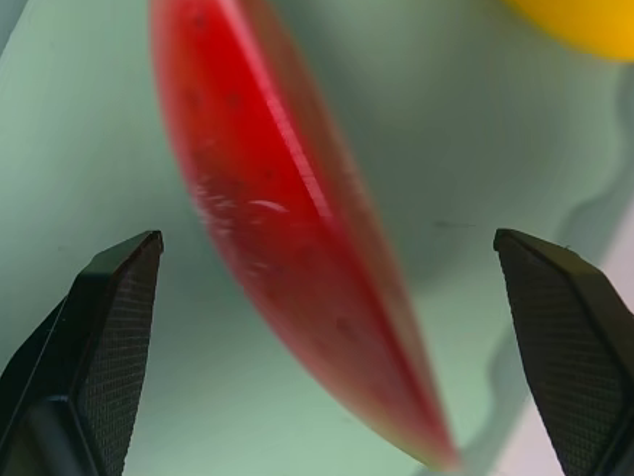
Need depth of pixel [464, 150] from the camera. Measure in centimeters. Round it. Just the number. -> 19
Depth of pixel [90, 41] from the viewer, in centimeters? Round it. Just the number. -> 16
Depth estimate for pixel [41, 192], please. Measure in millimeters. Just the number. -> 160
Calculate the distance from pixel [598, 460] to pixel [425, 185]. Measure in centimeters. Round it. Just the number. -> 11
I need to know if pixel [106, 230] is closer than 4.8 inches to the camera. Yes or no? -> no
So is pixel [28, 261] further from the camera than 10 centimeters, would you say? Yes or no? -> yes
